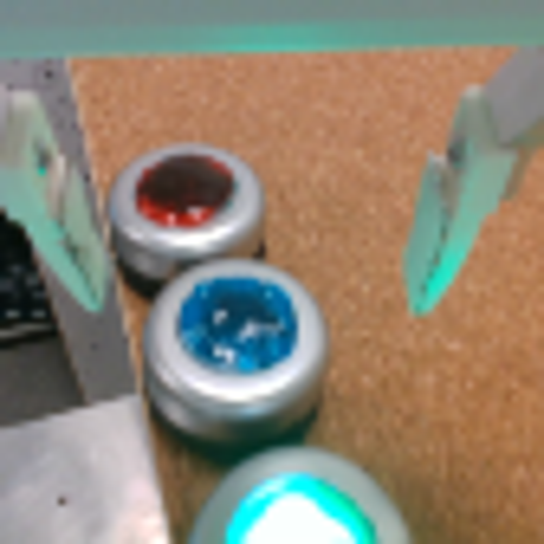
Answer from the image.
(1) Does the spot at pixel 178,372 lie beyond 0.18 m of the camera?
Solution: Yes
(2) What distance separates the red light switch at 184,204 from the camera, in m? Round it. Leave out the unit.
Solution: 0.28
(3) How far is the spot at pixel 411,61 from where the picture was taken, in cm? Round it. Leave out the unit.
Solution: 42
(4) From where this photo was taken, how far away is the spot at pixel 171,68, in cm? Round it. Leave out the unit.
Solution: 41
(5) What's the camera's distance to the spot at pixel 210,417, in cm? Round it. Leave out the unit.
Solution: 23
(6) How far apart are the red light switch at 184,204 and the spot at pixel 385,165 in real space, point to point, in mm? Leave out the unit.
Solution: 128
